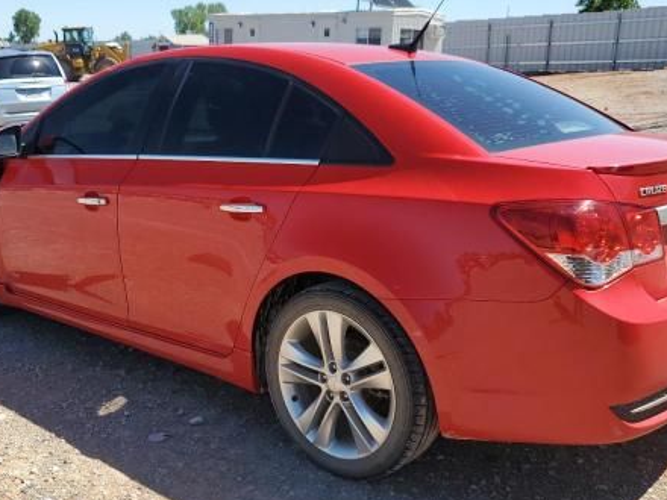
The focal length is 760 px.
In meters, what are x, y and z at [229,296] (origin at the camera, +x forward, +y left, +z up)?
(3.26, 0.44, -0.20)

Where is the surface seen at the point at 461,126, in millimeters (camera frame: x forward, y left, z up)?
(2874, -480, 463)

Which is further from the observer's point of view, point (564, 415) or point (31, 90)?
point (31, 90)

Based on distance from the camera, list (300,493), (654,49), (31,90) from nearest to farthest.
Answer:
(300,493), (31,90), (654,49)

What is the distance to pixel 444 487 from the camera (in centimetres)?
302

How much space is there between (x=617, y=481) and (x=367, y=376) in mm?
1094

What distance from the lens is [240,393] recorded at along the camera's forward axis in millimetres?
3895

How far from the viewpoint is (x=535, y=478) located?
3080 millimetres

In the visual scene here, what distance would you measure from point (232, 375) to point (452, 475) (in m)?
1.03

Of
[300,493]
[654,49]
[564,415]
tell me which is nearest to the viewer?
[564,415]

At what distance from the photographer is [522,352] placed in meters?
2.52

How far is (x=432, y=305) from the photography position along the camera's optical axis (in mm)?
2621

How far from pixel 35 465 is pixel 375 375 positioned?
151cm

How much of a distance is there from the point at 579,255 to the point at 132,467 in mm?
2001

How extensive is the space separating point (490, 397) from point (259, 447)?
1184mm

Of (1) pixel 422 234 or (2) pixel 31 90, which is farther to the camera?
(2) pixel 31 90

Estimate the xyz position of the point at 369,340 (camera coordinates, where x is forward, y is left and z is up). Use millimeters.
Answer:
(2859, -133, -338)

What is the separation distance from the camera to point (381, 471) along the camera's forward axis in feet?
9.58

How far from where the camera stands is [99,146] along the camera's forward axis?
3.90 metres

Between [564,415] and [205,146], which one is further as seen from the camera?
[205,146]

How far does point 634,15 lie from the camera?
29808 millimetres

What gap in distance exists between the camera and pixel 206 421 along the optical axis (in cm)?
358

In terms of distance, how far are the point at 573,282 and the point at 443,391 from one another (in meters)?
0.60
